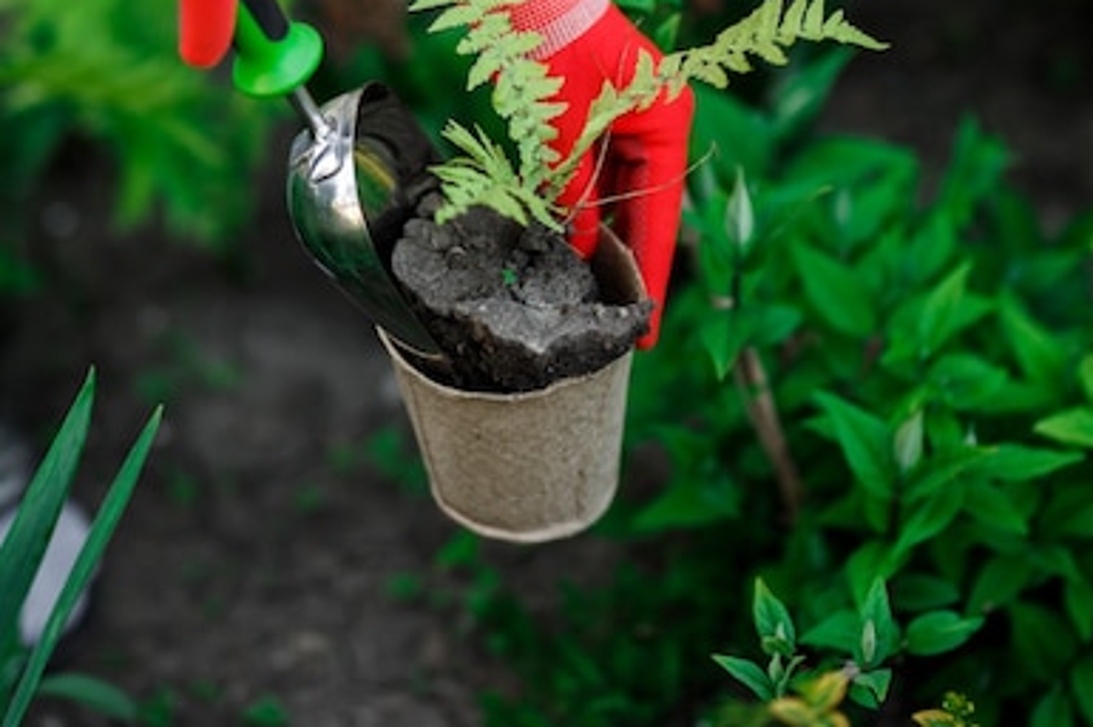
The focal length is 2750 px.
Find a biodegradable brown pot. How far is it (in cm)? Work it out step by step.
Pixel: (526, 435)
Edges: (449, 515), (643, 296)
Size in the image = √((643 - 449)² + (515 - 296)²) = 293 px
Actual size ≈ 10.9 cm
Distance from the camera = focal length · actual size / size in the image = 2750 · 10.9 / 293 = 102.3 cm
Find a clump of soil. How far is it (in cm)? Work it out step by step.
Pixel: (509, 302)
Edges: (396, 248), (623, 353)
Size in the image = √((623 - 396)² + (353 - 248)²) = 250 px
Actual size ≈ 9.1 cm
Distance from the camera = focal length · actual size / size in the image = 2750 · 9.1 / 250 = 100.1 cm
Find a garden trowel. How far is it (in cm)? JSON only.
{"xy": [339, 163], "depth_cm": 100.7}
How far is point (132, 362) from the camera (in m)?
1.516
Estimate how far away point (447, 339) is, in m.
0.998
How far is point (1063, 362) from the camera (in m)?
1.146
